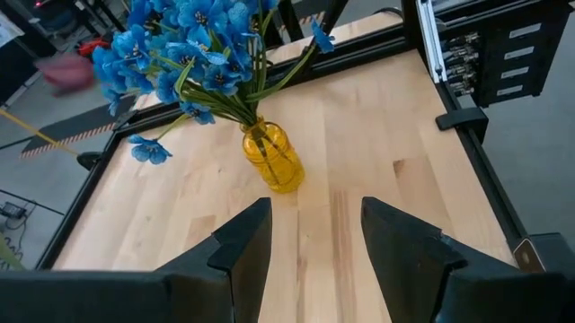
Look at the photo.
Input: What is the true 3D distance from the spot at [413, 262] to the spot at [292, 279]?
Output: 314 millimetres
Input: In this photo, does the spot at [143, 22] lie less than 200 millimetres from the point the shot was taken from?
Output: no
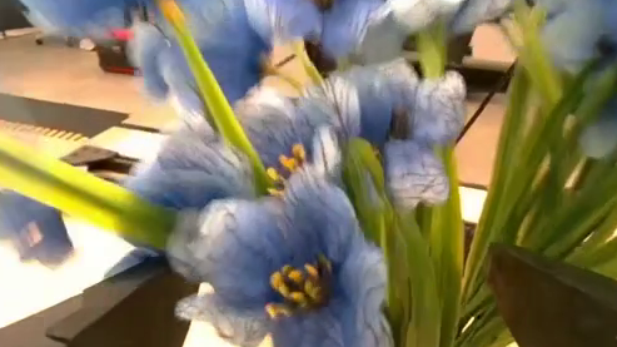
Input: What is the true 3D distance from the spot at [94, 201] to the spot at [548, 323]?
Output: 96 millimetres
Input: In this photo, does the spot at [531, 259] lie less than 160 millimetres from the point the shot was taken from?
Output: yes
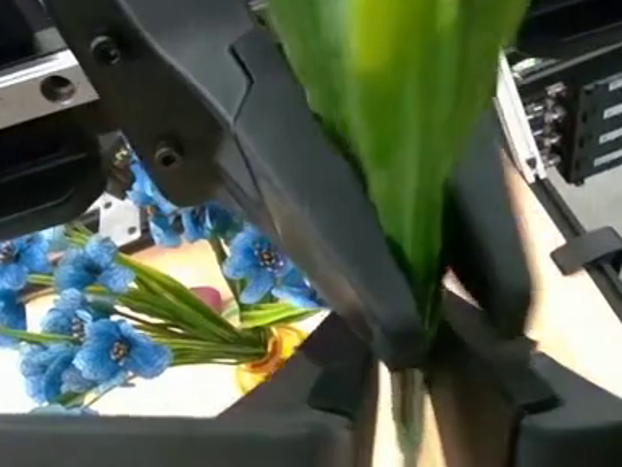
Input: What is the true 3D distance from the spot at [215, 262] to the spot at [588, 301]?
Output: 361 millimetres
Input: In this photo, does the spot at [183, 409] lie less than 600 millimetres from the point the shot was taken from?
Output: yes
